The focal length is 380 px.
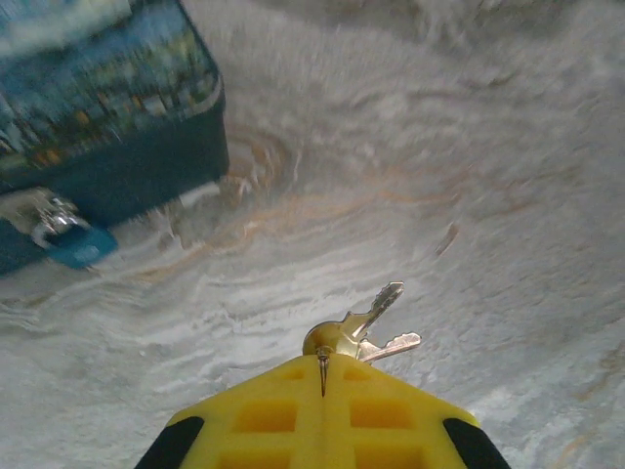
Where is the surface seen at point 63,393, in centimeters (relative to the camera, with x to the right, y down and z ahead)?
(-11.9, 7.5, 17.9)

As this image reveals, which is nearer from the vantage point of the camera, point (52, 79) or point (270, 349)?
point (52, 79)

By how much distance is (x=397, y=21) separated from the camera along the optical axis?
264 mm

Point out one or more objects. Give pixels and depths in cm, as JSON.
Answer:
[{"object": "silvery clasp", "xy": [41, 214], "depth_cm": 15.0}, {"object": "padlock", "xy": [77, 246], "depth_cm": 17.4}]

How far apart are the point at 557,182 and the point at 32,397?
0.319 metres

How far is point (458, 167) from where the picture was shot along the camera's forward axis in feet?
0.793

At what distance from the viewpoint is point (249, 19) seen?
247mm

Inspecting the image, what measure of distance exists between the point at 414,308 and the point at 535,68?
19.9 centimetres

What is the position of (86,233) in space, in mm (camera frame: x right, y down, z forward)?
(-105, -1, 173)

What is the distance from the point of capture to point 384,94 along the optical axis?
0.247 metres

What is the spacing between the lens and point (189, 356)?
191mm

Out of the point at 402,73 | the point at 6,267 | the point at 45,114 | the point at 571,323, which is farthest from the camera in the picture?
the point at 402,73

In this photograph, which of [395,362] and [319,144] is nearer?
[395,362]

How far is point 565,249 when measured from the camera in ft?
0.783

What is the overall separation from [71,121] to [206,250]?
0.295ft

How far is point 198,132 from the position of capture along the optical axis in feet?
0.521

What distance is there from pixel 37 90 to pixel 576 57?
0.337 metres

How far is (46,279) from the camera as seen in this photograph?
7.47 inches
